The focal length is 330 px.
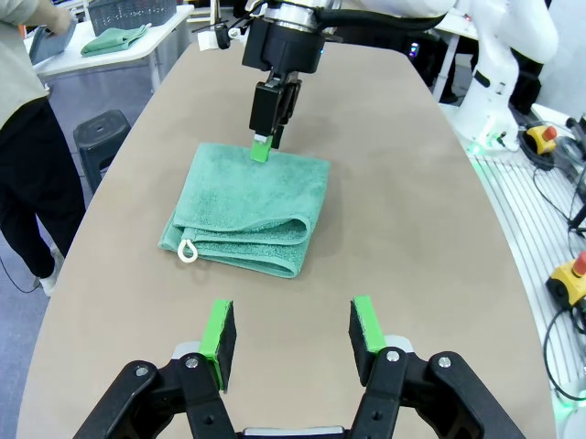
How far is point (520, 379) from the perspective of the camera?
0.285 m

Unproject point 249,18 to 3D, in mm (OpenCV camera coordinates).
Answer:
(-53, -259, 357)

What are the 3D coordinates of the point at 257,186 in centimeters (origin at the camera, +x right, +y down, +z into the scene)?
(-4.3, -5.0, 41.7)

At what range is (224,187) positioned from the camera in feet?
1.351

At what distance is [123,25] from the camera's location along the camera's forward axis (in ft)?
2.972

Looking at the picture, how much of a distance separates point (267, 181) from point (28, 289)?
151.2 centimetres

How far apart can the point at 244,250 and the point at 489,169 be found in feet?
2.264

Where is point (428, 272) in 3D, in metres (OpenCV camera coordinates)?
(0.163, 0.056, 0.374)

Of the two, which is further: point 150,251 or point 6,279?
point 6,279

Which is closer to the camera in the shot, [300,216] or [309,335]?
[309,335]

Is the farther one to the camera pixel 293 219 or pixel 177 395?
pixel 293 219

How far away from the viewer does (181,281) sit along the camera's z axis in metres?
0.352

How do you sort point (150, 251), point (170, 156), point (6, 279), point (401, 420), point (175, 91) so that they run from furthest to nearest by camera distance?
1. point (6, 279)
2. point (175, 91)
3. point (170, 156)
4. point (150, 251)
5. point (401, 420)

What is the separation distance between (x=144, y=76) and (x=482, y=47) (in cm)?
265.9

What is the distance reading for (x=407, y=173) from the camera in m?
0.484

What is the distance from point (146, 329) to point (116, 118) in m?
1.383

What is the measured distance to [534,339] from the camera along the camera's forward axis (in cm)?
31.4

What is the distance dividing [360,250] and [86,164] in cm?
136.0

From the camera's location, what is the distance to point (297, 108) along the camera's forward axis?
1.907ft

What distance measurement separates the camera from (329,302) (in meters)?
0.346

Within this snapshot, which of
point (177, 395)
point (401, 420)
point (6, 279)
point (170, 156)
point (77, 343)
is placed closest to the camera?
point (177, 395)

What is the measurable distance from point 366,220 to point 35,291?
5.139 feet

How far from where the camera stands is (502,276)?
37.2 centimetres
